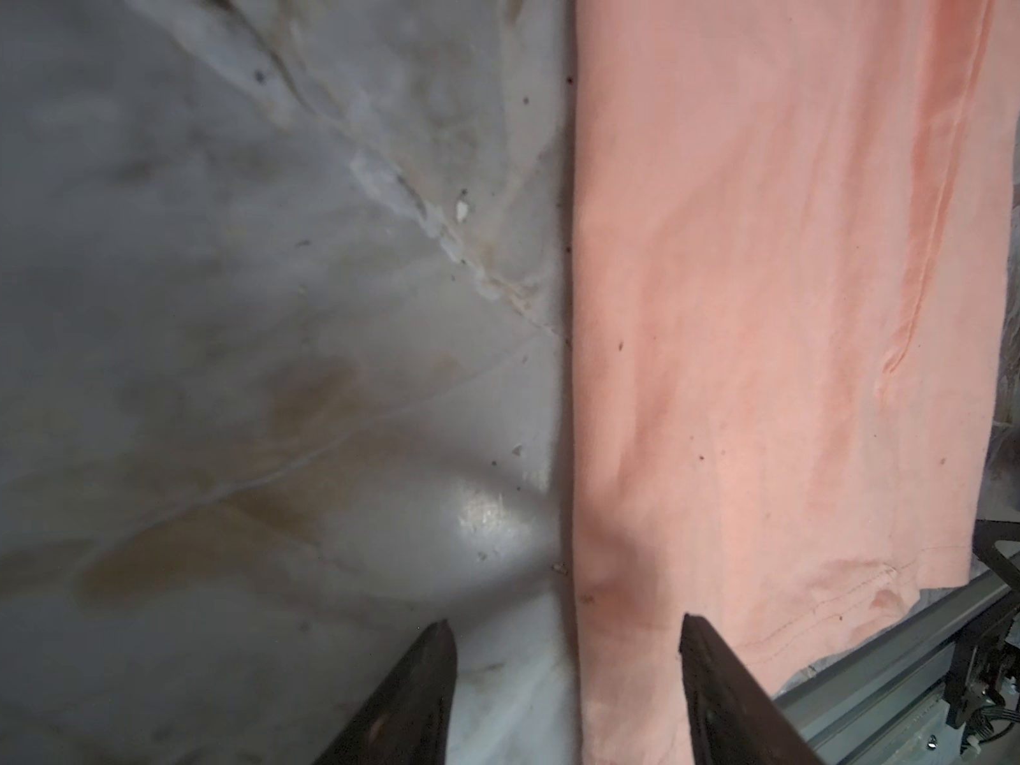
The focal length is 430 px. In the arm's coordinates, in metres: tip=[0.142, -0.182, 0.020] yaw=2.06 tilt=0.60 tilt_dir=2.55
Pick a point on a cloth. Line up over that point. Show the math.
Cloth: at (796, 141)
Where the gripper would land: (529, 608)
Offset right in the picture ≈ 0.081 m
Offset up in the picture ≈ 0.111 m
Picture right, in the arm's axes = (cos(yaw), sin(yaw)) = (cos(2.06), sin(2.06)) = (-0.470, 0.883)
Picture up, in the arm's axes = (-sin(yaw), cos(yaw)) = (-0.883, -0.470)
Move = offset right × picture right + offset up × picture up = 0.081 × (-0.470, 0.883) + 0.111 × (-0.883, -0.470) = (-0.136, 0.019) m
New position = tip + move = (0.142, -0.182) + (-0.136, 0.019) = (0.006, -0.163) m
Distance to move = √((-0.136)² + 0.019²) = 0.137 m
Already lined up (within 0.02 m)? 0.137 ≥ 0.02, so no
